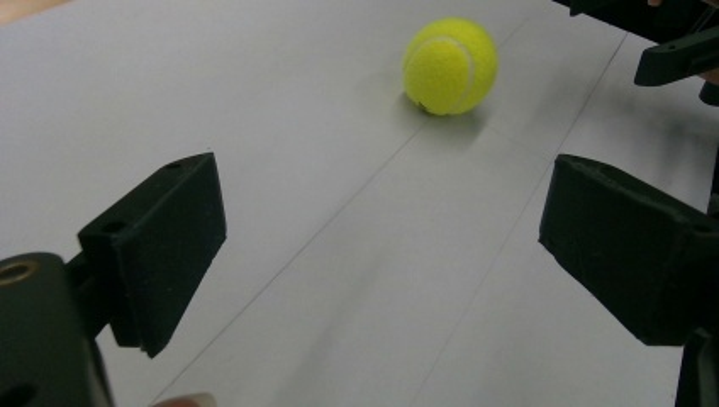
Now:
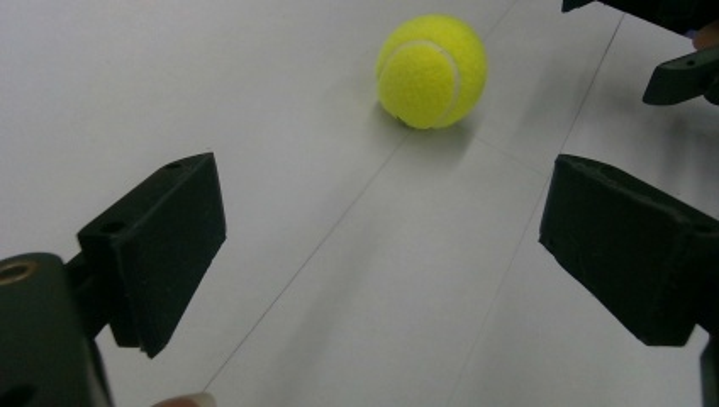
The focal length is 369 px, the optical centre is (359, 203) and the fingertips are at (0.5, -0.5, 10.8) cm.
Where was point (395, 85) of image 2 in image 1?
[419, 74]
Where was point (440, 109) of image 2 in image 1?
[455, 95]
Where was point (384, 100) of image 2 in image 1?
[408, 88]
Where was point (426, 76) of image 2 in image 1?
[445, 65]
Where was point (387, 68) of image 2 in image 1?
[412, 60]
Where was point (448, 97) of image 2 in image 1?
[463, 84]
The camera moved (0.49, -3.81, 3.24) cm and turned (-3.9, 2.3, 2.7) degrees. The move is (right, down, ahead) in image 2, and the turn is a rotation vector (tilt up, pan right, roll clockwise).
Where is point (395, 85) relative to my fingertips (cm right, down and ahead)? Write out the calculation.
Same point in image 1: (419, 74)
Lens distortion: small
With the camera's turn undone = (419, 74) rotated by (3.9, -2.3, -2.7) degrees = (398, 43)
Parallax in y = 43 - 85 = -42 px
Pixels from centre = 43 - 203 = -160 px
Depth = (focal length * move down - pixels from centre * move ahead) / parallax = (369 * (-3.81) - (-160) * 3.24) / (-42) = (-1405.89 - (-518.4)) / (-42) = -887.49 / (-42) = 21.1 cm
Right of the camera = (x - centre x) * depth / focal length = (395 - 359) * 21.1 / 369 = 2.1 cm
Down from the camera = (y - centre y) * depth / focal length = (85 - 203) * 21.1 / 369 = -6.7 cm
Offset = (right, down, depth) - fingertips = (2.1, -6.7, 21.1) - (0.5, -0.5, 10.8) = (1.6, -6.2, 10.3) cm
Would closing now pinch that exact spot? no
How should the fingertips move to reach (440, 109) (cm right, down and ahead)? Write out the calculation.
Same point in image 1: (455, 95)
Lens distortion: small
With the camera's turn undone = (455, 95) rotated by (3.9, -2.3, -2.7) degrees = (436, 64)
Parallax in y = 64 - 109 = -45 px
Pixels from centre = 64 - 203 = -139 px
Depth = (focal length * move down - pixels from centre * move ahead) / parallax = (369 * (-3.81) - (-139) * 3.24) / (-45) = (-1405.89 - (-450.36)) / (-45) = -955.53 / (-45) = 21.2 cm
Right of the camera = (x - centre x) * depth / focal length = (440 - 359) * 21.2 / 369 = 4.7 cm
Down from the camera = (y - centre y) * depth / focal length = (109 - 203) * 21.2 / 369 = -5.4 cm
Offset = (right, down, depth) - fingertips = (4.7, -5.4, 21.2) - (0.5, -0.5, 10.8) = (4.2, -4.9, 10.4) cm
Would closing now pinch that exact spot? no
